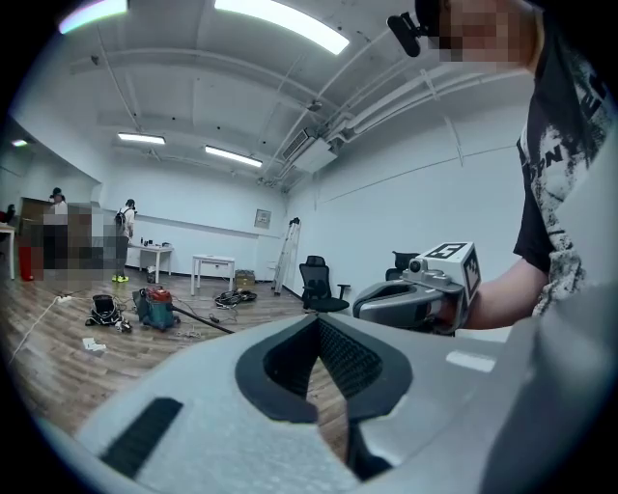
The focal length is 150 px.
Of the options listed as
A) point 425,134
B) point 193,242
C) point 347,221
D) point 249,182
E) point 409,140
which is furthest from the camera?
point 249,182

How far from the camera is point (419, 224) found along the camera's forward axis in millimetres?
1347

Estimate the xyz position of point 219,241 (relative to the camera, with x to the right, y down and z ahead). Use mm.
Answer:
(-2640, -149, 3692)

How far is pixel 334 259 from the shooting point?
2412 mm

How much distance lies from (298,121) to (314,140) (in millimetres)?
437

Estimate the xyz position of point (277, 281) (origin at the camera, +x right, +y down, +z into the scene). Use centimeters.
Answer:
(-87.4, 83.6, 343.9)

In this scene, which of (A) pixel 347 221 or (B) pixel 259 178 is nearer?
(A) pixel 347 221

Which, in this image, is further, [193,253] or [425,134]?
[193,253]

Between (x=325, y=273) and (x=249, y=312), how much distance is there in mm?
1424

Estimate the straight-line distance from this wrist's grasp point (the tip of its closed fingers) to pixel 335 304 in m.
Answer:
1.880

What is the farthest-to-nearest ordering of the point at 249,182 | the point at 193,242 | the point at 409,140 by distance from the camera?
1. the point at 249,182
2. the point at 193,242
3. the point at 409,140

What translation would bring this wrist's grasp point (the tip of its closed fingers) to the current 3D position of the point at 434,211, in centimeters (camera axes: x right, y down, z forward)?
(121.8, -41.3, 111.1)

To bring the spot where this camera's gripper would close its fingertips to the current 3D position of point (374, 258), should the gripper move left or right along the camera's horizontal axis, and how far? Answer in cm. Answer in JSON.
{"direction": "right", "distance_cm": 76.8}

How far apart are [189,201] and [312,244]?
11.579ft

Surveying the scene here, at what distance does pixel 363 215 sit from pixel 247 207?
3430mm

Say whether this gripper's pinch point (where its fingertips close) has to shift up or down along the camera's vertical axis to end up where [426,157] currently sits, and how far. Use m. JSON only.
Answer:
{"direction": "up", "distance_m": 1.086}

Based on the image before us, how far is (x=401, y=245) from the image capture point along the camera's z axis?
4.923 ft

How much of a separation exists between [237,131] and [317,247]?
3.061 m

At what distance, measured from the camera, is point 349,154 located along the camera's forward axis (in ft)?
7.928

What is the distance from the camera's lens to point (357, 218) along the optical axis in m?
2.106

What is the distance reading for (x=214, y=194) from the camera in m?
3.513

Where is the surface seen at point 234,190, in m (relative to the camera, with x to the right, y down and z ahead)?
(-2.315, -1.651, 3.797)

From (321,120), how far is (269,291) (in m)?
3.794

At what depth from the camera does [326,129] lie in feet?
6.601

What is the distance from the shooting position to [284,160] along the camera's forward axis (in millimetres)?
3228

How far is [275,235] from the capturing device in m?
4.535

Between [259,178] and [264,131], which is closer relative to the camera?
[264,131]
